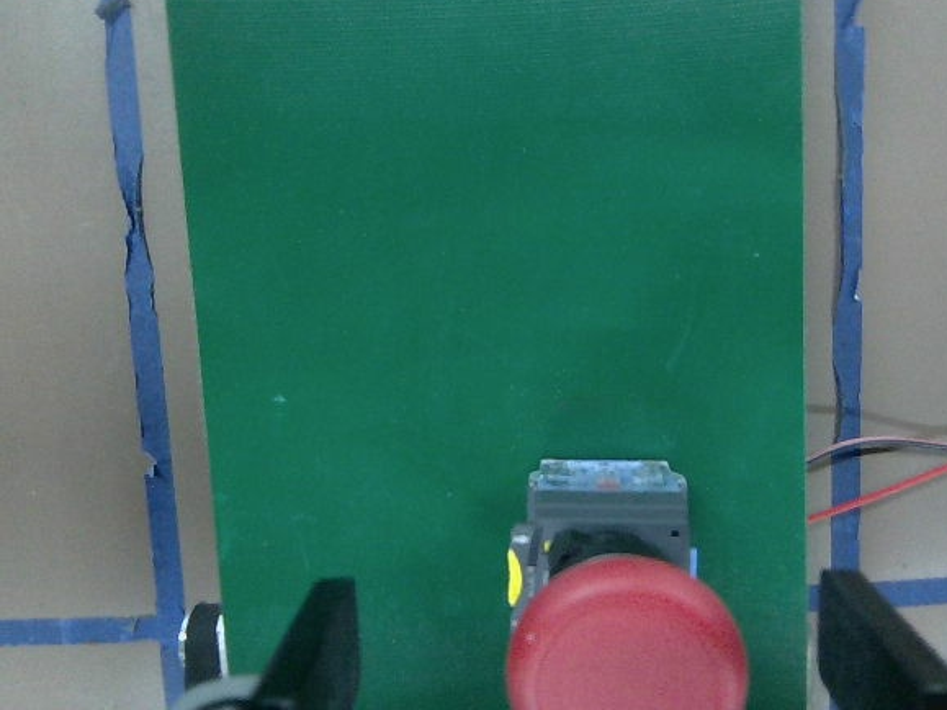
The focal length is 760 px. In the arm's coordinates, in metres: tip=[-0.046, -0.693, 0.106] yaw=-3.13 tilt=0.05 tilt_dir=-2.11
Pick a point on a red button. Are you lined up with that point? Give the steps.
Red button: pixel (623, 632)
Spot straight below the gripper: (582, 591)
Gap right in the picture ≈ 0.005 m
Gap up in the picture ≈ 0.002 m
Picture right, in the arm's axes = (cos(yaw), sin(yaw)) = (cos(-3.13), sin(-3.13)) = (-1.000, -0.012)
Picture up, in the arm's axes = (-sin(yaw), cos(yaw)) = (0.012, -1.000)
Move = gap right × picture right + gap up × picture up = 0.005 × (-1.000, -0.012) + 0.002 × (0.012, -1.000) = (-0.005, -0.002) m
Target = tip + move = (-0.046, -0.693) + (-0.005, -0.002) = (-0.051, -0.695) m
Length of the move = √((-0.005)² + (-0.002)²) = 0.005 m
Lined up (within 0.02 m)? 0.005 < 0.02, so yes
